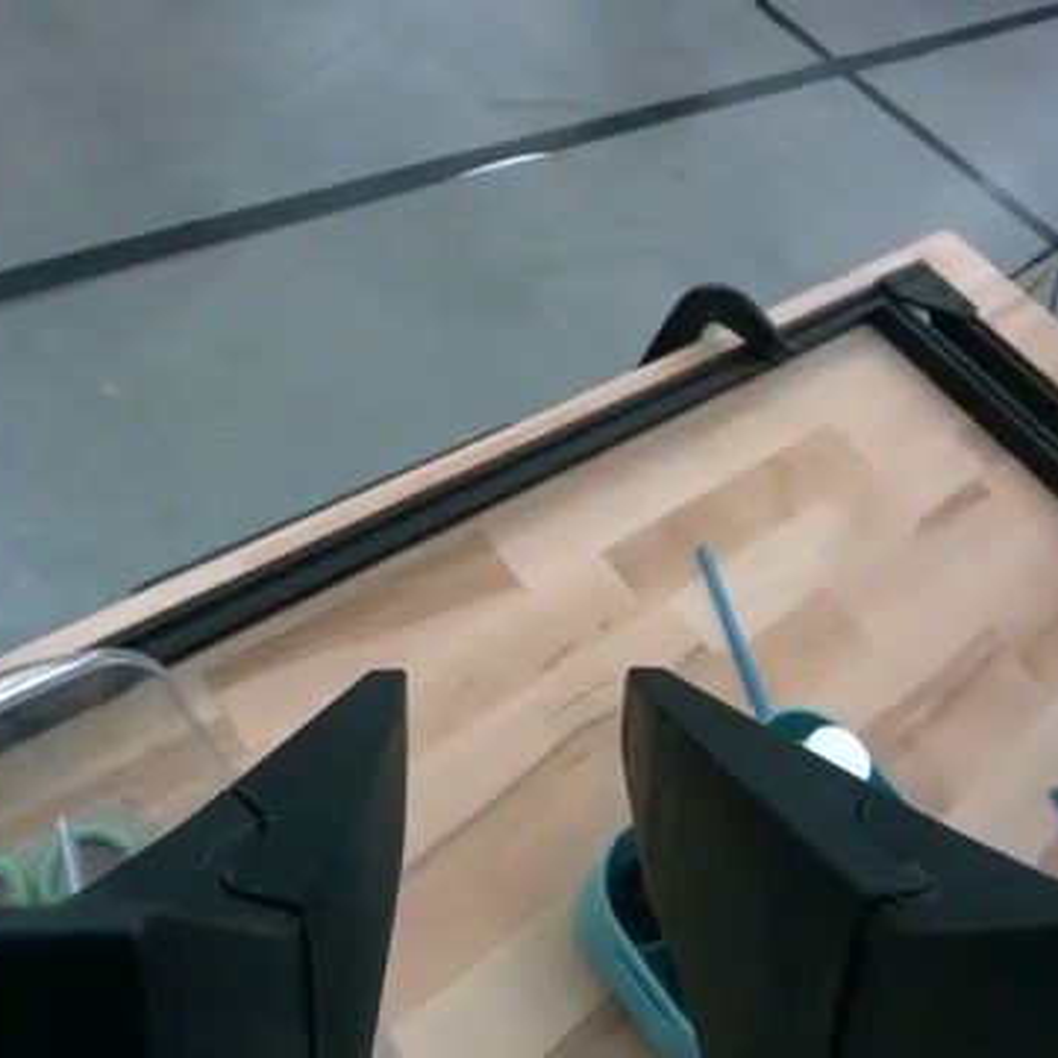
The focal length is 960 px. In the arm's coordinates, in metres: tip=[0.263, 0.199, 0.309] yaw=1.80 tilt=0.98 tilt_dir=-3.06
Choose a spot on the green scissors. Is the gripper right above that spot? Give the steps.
Green scissors: pixel (30, 880)
Spot straight below the gripper: (285, 1055)
Offset right in the picture ≈ -0.107 m
Offset up in the picture ≈ 0.057 m
Picture right, in the arm's axes = (cos(yaw), sin(yaw)) = (cos(1.80), sin(1.80)) = (-0.227, 0.974)
Picture up, in the arm's axes = (-sin(yaw), cos(yaw)) = (-0.974, -0.227)
Move = offset right × picture right + offset up × picture up = -0.107 × (-0.227, 0.974) + 0.057 × (-0.974, -0.227) = (-0.031, -0.117) m
New position = tip + move = (0.263, 0.199) + (-0.031, -0.117) = (0.232, 0.082) m
Distance to move = √((-0.031)² + (-0.117)²) = 0.121 m
Lined up (within 0.02 m)? 0.121 ≥ 0.02, so no
